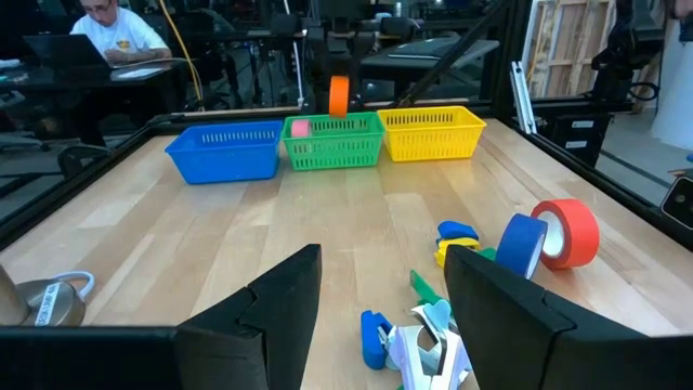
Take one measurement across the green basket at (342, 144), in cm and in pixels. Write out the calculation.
Real size ~ 13.7 cm
Opposite edges: (285, 144), (381, 138)
Size in pixels = sqrt((381 - 285)**2 + (144 - 138)**2) = 96 px
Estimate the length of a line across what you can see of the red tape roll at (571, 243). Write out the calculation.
Real size ~ 5.9 cm
Opposite edges: (560, 200), (574, 267)
Size in pixels = sqrt((574 - 560)**2 + (267 - 200)**2) = 68 px
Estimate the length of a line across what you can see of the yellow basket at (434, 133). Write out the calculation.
Real size ~ 14.2 cm
Opposite edges: (385, 135), (481, 131)
Size in pixels = sqrt((481 - 385)**2 + (135 - 131)**2) = 96 px
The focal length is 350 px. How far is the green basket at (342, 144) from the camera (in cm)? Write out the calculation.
Depth = focal length * real size / size in pixels = 350 * 13.7 / 96 = 49.9 cm
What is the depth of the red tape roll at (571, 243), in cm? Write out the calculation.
Depth = focal length * real size / size in pixels = 350 * 5.9 / 68 = 30.4 cm
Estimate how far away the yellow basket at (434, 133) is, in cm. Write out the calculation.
Depth = focal length * real size / size in pixels = 350 * 14.2 / 96 = 51.8 cm
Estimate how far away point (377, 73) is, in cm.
105.5
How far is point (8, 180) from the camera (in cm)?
276.1
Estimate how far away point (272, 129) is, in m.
0.58
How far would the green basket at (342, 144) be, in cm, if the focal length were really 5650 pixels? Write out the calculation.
Depth = focal length * real size / size in pixels = 5650 * 13.7 / 96 = 806.3 cm
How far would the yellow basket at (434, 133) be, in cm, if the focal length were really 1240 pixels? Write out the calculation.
Depth = focal length * real size / size in pixels = 1240 * 14.2 / 96 = 183.4 cm
